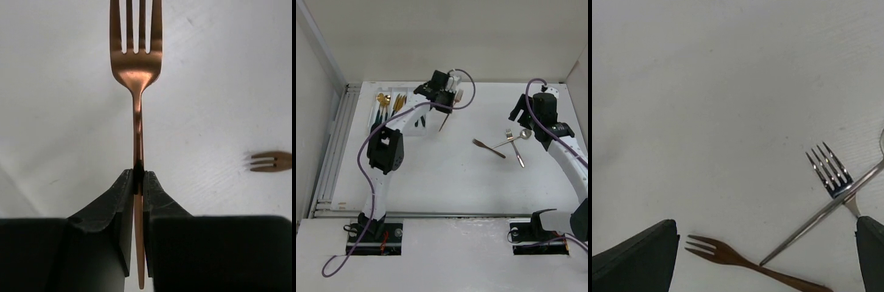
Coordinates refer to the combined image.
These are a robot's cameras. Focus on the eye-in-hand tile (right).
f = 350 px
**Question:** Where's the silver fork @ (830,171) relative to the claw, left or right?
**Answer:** Right

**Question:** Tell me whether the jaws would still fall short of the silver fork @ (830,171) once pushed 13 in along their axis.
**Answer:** No

